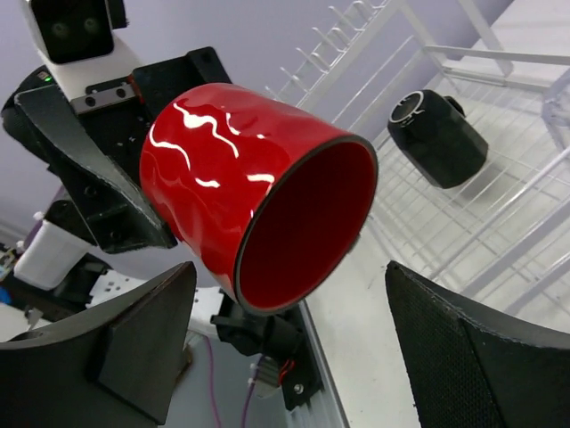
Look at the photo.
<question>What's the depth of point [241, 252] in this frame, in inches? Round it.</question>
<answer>5in.</answer>
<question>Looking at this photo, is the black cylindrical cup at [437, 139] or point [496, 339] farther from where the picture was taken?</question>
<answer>The black cylindrical cup at [437, 139].</answer>
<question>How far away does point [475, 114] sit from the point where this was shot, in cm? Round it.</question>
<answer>55cm.</answer>
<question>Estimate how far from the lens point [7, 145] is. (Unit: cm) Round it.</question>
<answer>61cm.</answer>
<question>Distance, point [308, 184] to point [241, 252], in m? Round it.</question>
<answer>0.07m.</answer>
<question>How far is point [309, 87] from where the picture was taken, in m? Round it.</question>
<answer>0.66m.</answer>
